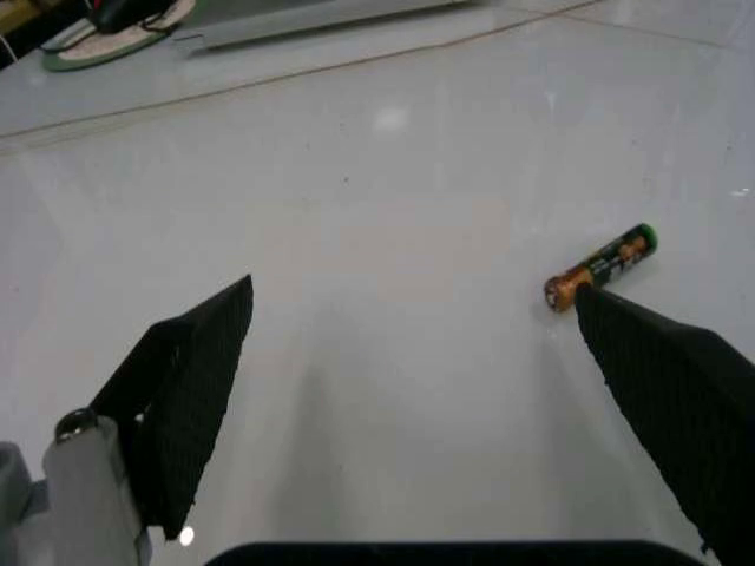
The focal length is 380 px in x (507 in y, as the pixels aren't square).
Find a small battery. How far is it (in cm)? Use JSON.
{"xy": [599, 268], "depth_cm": 12.9}
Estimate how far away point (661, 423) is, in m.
0.09
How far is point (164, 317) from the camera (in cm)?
16.5
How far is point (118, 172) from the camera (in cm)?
25.6
